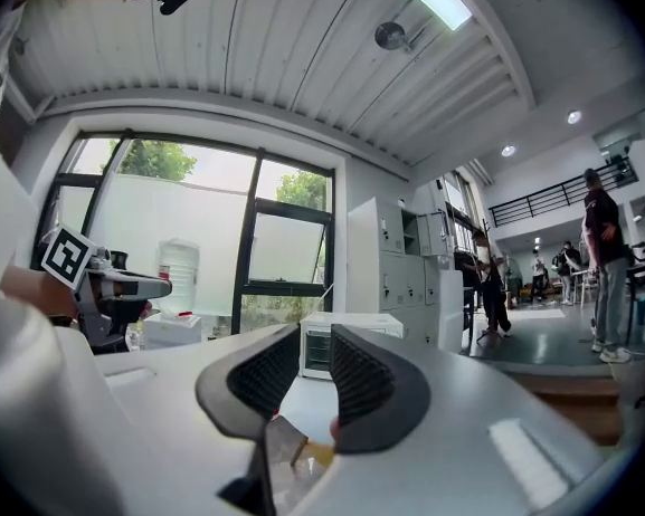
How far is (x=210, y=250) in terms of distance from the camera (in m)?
1.351

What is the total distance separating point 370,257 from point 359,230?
28.7 cm

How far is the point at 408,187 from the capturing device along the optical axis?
224.9 cm

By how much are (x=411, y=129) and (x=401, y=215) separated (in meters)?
1.109

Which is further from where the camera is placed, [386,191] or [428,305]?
[386,191]

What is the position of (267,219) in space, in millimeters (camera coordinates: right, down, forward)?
(-572, -399, 1680)

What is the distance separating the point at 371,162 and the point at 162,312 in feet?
8.275

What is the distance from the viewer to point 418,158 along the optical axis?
197.4 cm

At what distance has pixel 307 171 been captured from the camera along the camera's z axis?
6.178 ft

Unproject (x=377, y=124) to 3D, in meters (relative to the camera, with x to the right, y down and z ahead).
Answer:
(0.632, -1.471, 1.520)

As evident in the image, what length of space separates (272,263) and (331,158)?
4.470 feet

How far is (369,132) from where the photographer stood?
64.81 inches

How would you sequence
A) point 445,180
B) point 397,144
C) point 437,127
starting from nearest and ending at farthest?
1. point 437,127
2. point 397,144
3. point 445,180

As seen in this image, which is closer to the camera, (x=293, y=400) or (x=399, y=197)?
(x=293, y=400)

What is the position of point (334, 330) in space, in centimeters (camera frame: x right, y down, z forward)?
(0.8, 4.4, 10.1)

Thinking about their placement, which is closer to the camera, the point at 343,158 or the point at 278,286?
the point at 278,286

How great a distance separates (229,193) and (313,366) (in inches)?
63.76

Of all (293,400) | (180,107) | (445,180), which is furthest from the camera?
(445,180)

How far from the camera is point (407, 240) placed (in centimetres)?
158.6

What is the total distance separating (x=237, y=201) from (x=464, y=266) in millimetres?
3561

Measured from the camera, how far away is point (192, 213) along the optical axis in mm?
1300

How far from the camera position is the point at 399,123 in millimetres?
1464

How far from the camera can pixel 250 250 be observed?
148.8 centimetres
